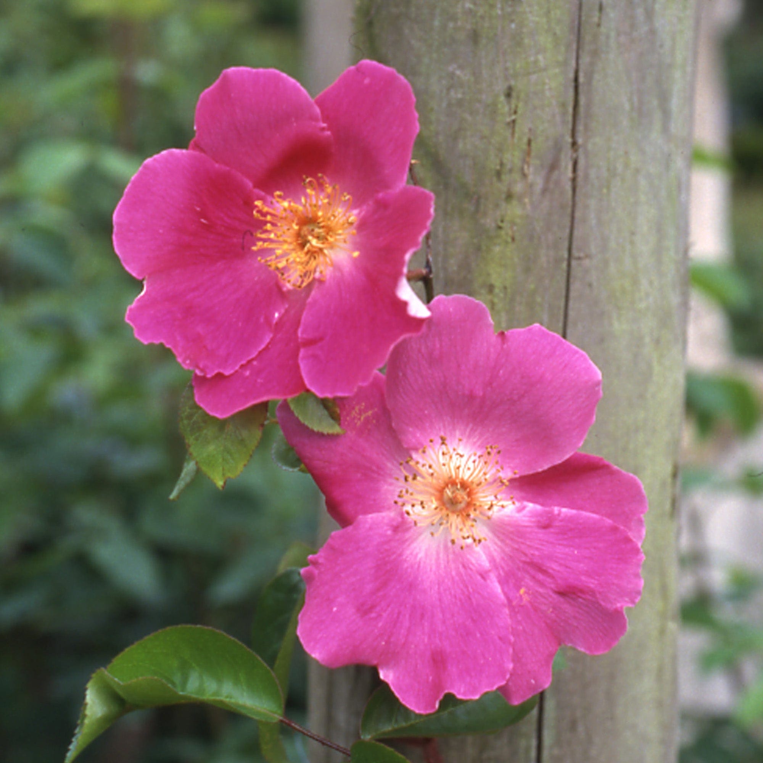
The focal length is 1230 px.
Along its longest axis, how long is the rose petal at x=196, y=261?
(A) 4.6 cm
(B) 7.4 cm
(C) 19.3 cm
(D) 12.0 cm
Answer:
(A) 4.6 cm
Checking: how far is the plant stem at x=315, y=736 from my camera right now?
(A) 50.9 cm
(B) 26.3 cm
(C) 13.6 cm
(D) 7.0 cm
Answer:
(B) 26.3 cm
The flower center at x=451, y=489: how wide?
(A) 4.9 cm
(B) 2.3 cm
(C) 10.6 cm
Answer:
(B) 2.3 cm
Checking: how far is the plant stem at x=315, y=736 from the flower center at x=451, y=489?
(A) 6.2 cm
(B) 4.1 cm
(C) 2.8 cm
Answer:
(A) 6.2 cm
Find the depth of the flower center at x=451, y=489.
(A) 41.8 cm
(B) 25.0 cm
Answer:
(B) 25.0 cm
